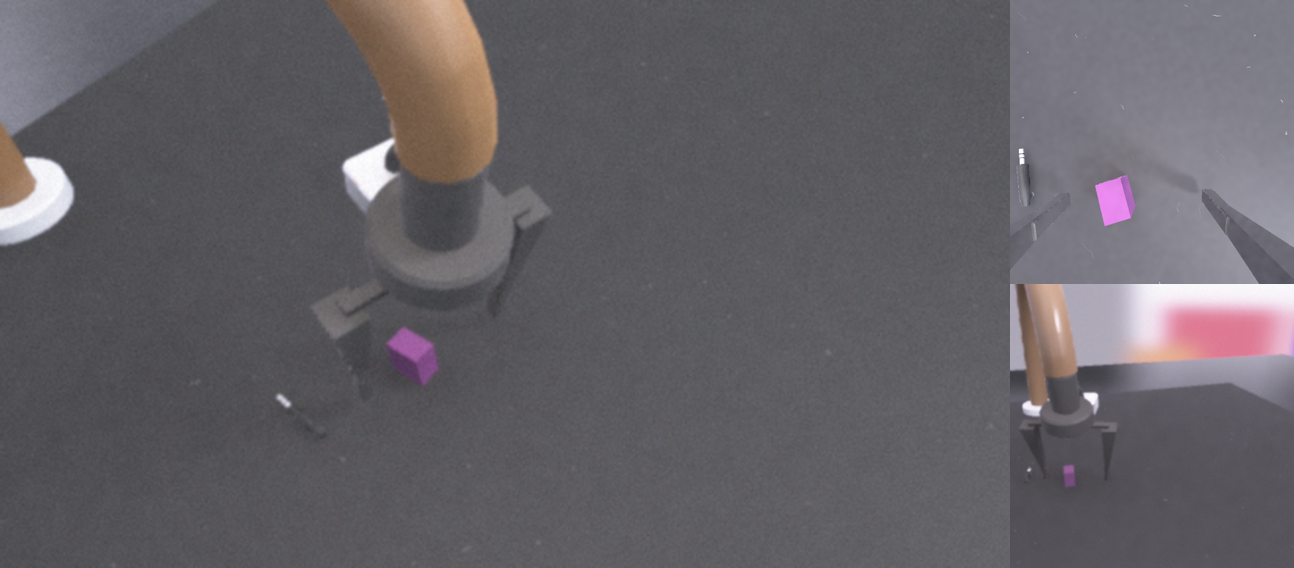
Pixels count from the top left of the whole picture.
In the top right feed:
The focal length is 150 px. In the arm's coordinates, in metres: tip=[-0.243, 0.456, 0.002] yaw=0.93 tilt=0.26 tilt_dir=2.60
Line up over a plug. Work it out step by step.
Plug: at (1023, 180)
Where the gripper would land: (1137, 194)
Offset right in the image ~ -0.092 m
Offset up in the image ~ 0.013 m
Image right, in the arm's axes = (cos(yaw), sin(yaw)) = (cos(0.93), sin(0.93)) = (0.598, 0.802)
Image up, in the arm's axes = (-sin(yaw), cos(yaw)) = (-0.802, 0.598)
Move = offset right * image right + offset up * image up = -0.092 * (0.598, 0.802) + 0.013 * (-0.802, 0.598) = (-0.065, -0.066) m
New position = tip + move = (-0.243, 0.456) + (-0.065, -0.066) = (-0.308, 0.390) m
Length of the move = sqrt((-0.065)**2 + (-0.066)**2) = 0.093 m
Lined up to begin with (within 0.02 m)? 0.093 >= 0.02, so no
